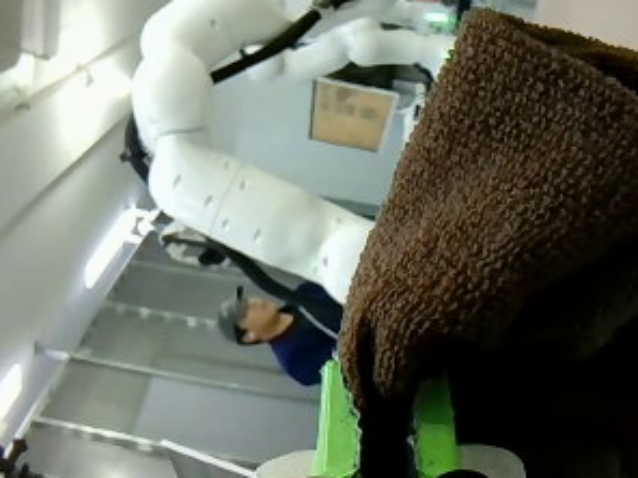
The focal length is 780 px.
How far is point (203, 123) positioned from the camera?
1019mm

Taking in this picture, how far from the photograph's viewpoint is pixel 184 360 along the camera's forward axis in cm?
450.1

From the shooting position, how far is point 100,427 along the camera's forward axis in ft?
12.805

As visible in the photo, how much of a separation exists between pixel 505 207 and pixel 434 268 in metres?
0.014

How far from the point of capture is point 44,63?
3.518m

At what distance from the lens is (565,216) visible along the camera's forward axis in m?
0.104

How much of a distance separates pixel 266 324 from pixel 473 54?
3.370 m

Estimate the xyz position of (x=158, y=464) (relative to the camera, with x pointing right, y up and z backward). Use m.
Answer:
(-0.793, -1.115, -3.733)

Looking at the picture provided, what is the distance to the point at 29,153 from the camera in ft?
11.429

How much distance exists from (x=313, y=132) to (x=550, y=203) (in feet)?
11.109

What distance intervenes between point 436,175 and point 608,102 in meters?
0.029

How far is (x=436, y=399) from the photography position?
11.8 centimetres

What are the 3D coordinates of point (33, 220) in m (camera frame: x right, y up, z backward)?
(-1.400, 0.072, -3.693)

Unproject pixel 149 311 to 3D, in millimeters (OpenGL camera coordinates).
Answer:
(-1054, -458, -4833)

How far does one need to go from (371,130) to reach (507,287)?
11.079 ft

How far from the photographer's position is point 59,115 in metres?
3.767

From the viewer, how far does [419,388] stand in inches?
4.76
